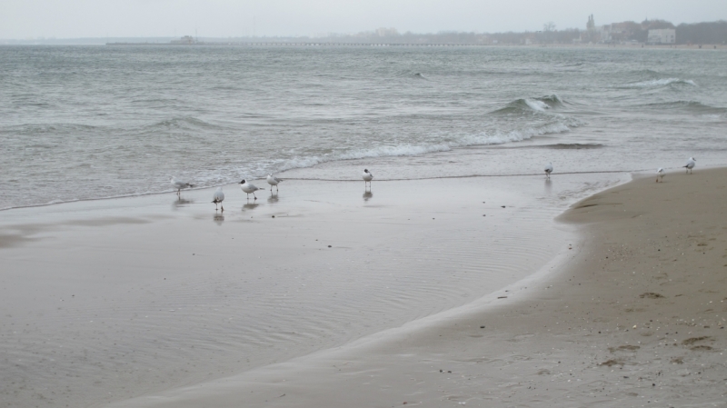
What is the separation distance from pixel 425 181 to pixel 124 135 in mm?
8965

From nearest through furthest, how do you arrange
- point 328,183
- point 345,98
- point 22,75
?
point 328,183 < point 345,98 < point 22,75

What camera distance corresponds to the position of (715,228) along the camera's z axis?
702 cm

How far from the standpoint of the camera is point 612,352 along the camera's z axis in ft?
13.7

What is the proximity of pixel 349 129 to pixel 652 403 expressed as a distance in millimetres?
16731

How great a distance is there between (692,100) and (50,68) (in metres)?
42.3

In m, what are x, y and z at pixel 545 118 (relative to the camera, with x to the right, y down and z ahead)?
(6.24, -2.93, 23.22)

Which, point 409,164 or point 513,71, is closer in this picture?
point 409,164

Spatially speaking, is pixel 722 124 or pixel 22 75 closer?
pixel 722 124

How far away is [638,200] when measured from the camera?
30.6ft

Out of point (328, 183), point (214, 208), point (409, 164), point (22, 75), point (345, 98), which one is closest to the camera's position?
point (214, 208)

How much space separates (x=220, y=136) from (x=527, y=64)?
210ft

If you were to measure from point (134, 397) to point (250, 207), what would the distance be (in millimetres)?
6020

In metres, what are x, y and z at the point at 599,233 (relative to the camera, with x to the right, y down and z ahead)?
(2.70, 0.33, 7.75)

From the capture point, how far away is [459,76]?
2021 inches

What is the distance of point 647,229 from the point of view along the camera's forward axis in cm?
749

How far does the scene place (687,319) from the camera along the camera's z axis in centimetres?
456

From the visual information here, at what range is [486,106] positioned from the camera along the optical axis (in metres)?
27.7

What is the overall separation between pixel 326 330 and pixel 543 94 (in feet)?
101

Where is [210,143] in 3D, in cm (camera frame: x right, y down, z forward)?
(-376, -149, 1664)

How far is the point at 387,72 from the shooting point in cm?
5438

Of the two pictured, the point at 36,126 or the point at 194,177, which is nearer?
the point at 194,177

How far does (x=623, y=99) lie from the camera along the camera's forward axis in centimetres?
3300
